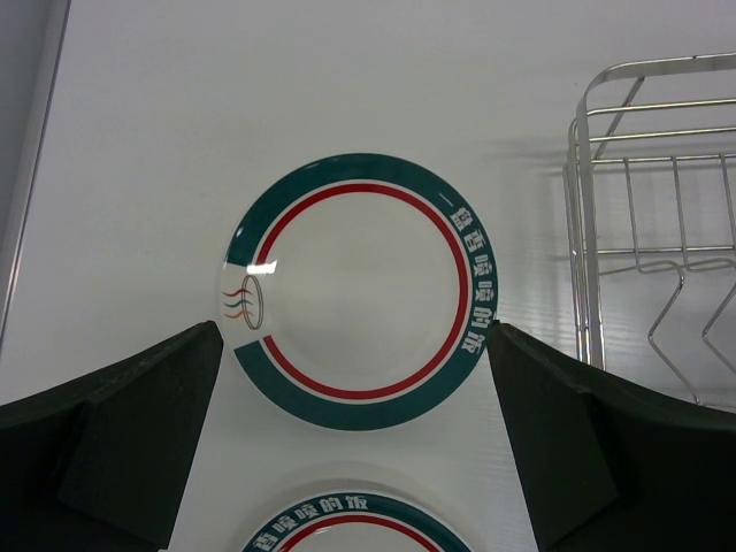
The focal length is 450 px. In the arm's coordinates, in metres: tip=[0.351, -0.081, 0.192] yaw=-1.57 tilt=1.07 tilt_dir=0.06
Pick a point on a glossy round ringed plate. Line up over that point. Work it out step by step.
Glossy round ringed plate: at (359, 296)
Going straight down, the gripper lands at: (391, 349)
Gap right in the image ~ -0.023 m
Gap up in the image ~ 0.039 m
Image right, in the arm's axes = (cos(yaw), sin(yaw)) = (cos(-1.57), sin(-1.57)) = (0.001, -1.000)
Image up, in the arm's axes = (-sin(yaw), cos(yaw)) = (1.000, 0.001)
Move = gap right * image right + gap up * image up = -0.023 * (0.001, -1.000) + 0.039 * (1.000, 0.001) = (0.039, 0.023) m
Goal = tip + move = (0.351, -0.081) + (0.039, 0.023) = (0.390, -0.058) m
Distance to move = sqrt(0.039**2 + 0.023**2) = 0.045 m
Lined up before moving (within 0.02 m)? 0.045 >= 0.02, so no
